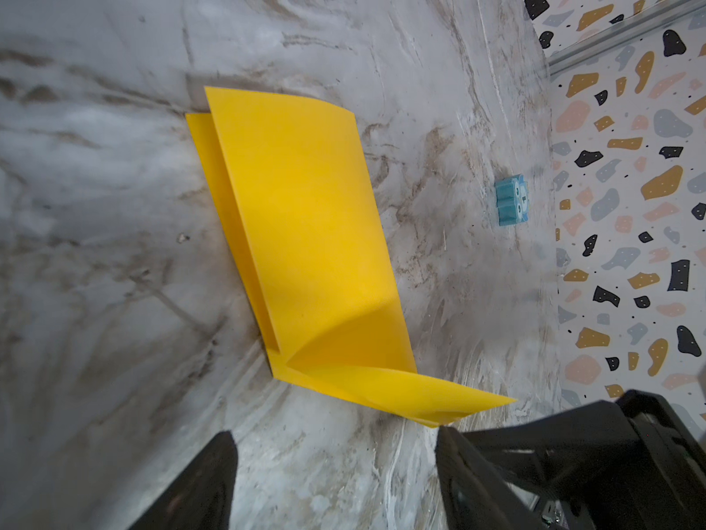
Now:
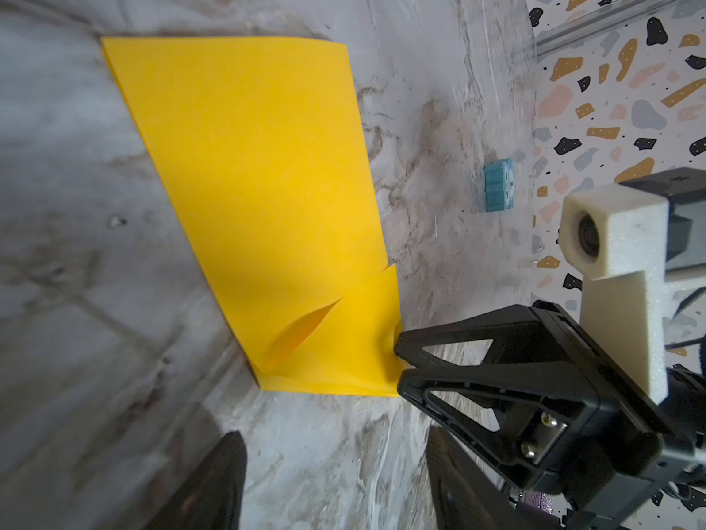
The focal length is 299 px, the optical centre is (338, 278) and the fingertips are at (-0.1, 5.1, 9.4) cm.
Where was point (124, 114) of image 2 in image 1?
[189, 161]
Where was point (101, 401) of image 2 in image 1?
[170, 368]
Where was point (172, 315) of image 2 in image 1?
[219, 308]
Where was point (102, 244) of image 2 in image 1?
[173, 254]
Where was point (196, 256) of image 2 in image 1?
[236, 264]
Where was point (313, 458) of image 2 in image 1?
[331, 440]
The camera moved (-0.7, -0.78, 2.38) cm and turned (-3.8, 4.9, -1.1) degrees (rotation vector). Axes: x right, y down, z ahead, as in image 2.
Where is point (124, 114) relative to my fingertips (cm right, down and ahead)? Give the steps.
Match in image 1: (189, 161)
Lens distortion: small
Without the rotation = (189, 161) rotated by (3.8, -4.9, 1.1) degrees = (153, 128)
Shift in x = 153 − 124 = 29 px
Pixels from centre = 153 − 338 = -185 px
Depth = (focal length × move right − pixels from centre × move ahead) ÷ shift = (299 × (-0.7) − (-185) × 2.38) ÷ 29 = (-209.3 − (-440.3)) ÷ 29 = 231 ÷ 29 = 8.0 cm
Right of the camera ≈ -5.7 cm
Down from the camera ≈ -4.1 cm
Offset = (right, down, depth) − fingertips = (-5.7, -4.1, 8.0) − (-0.1, 5.1, 9.4) = (-5.6, -9.2, -1.4) cm
Between the fingers? no
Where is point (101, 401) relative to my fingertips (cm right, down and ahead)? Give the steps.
Match in image 1: (170, 368)
Lens distortion: small
Without the rotation = (170, 368) rotated by (3.8, -4.9, 1.1) degrees = (136, 347)
Shift in y = 347 − 401 = -54 px
Pixels from centre = 347 − 278 = 69 px
Depth = (focal length × move down − pixels from centre × move ahead) ÷ shift = (299 × (-0.78) − 69 × 2.38) ÷ (-54) = (-233.22 − 164.22) ÷ (-54) = -397.44 ÷ (-54) = 7.4 cm
Right of the camera ≈ -5.8 cm
Down from the camera ≈ 2.8 cm
Offset = (right, down, depth) − fingertips = (-5.8, 2.8, 7.4) − (-0.1, 5.1, 9.4) = (-5.7, -2.3, -2.0) cm
Between the fingers? no
